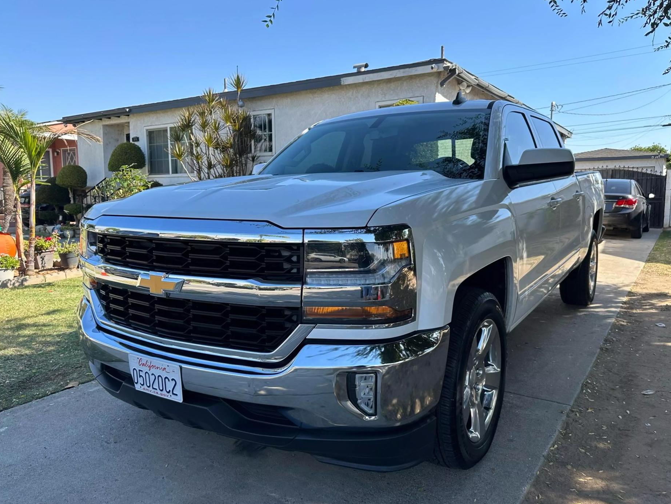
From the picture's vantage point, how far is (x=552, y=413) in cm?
345

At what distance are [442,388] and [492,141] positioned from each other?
170 centimetres

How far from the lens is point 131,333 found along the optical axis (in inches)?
103

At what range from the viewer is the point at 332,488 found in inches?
106

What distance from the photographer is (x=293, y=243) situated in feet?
6.83

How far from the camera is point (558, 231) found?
425 cm

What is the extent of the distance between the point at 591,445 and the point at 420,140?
2.10 metres

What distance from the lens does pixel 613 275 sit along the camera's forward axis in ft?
28.0

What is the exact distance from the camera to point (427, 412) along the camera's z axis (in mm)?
2226

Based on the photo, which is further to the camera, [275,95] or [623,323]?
[275,95]

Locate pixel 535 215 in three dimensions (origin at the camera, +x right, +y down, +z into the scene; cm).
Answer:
(136, -25, 363)

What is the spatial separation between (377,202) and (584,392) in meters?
2.58

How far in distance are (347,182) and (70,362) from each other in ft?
10.3

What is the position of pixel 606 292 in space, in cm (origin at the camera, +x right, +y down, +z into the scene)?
(360, 54, 711)

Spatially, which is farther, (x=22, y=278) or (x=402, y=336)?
(x=22, y=278)

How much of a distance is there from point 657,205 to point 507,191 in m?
17.1

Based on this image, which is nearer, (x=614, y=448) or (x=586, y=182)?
(x=614, y=448)

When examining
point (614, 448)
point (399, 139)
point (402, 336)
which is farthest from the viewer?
point (399, 139)

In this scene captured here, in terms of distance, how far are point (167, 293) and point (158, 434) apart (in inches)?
52.2

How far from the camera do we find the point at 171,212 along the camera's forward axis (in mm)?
2418

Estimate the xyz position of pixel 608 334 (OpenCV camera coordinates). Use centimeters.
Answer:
(265, 80, 518)

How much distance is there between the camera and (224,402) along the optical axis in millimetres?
2296

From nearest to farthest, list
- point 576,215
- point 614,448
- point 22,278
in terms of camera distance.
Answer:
point 614,448 → point 576,215 → point 22,278
